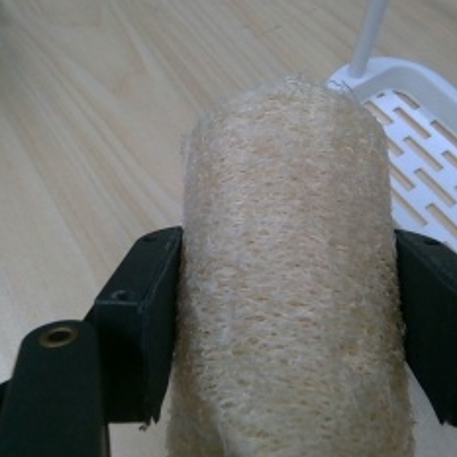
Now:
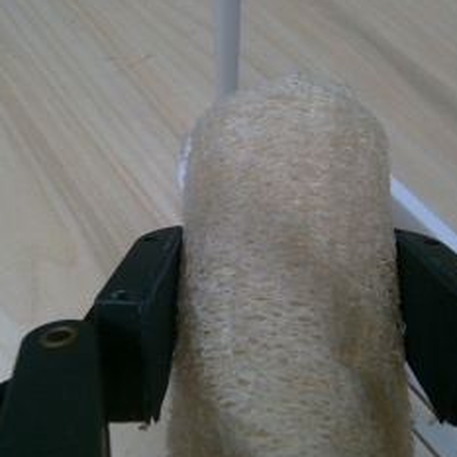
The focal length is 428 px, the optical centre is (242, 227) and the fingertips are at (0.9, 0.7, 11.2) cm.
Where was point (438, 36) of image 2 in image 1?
out of view
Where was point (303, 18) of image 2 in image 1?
[404, 5]
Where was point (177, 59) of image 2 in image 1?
[302, 31]
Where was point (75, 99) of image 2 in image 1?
[221, 55]
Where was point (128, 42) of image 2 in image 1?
[259, 14]
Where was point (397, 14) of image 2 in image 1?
out of view
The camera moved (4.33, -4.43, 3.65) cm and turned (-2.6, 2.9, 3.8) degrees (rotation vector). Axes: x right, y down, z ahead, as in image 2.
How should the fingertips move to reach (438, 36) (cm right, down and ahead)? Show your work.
In image 1: out of view, so can't triangulate
Estimated depth: about 20.8 cm
Right of the camera = (x - centre x) * depth / focal length = (438 - 242) * 20.8 / 428 = 9.5 cm
Down from the camera = (y - centre y) * depth / focal length = (36 - 227) * 20.8 / 428 = -9.3 cm
Offset = (right, down, depth) - fingertips = (9.5, -9.3, 20.8) - (0.9, 0.7, 11.2) = (8.6, -10.0, 9.6) cm
Is that point where the fingertips would close? no
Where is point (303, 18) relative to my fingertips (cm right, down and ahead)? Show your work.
In image 1: (404, 5)
Lens distortion: small
With the camera's turn undone = (404, 5) rotated by (2.6, -2.9, -3.8) degrees = (368, -26)
Shift in x = 368 - 303 = 65 px
Pixels from centre = 368 - 242 = 126 px
Depth = (focal length * move right - pixels from centre * move ahead) / shift = (428 * 4.33 - 126 * 3.65) / 65 = (1853.24 - 459.9) / 65 = 1393.34 / 65 = 21.4 cm
Right of the camera = (x - centre x) * depth / focal length = (303 - 242) * 21.4 / 428 = 3.0 cm
Down from the camera = (y - centre y) * depth / focal length = (18 - 227) * 21.4 / 428 = -10.4 cm
Offset = (right, down, depth) - fingertips = (3.0, -10.4, 21.4) - (0.9, 0.7, 11.2) = (2.1, -11.1, 10.2) cm
Is that point where the fingertips would close? no
